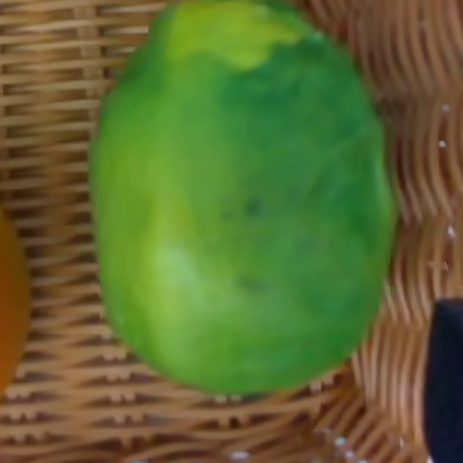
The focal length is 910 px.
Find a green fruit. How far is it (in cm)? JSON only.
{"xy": [242, 192], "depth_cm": 18.0}
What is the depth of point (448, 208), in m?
0.195
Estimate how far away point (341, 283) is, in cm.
18.3
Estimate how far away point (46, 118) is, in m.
0.238
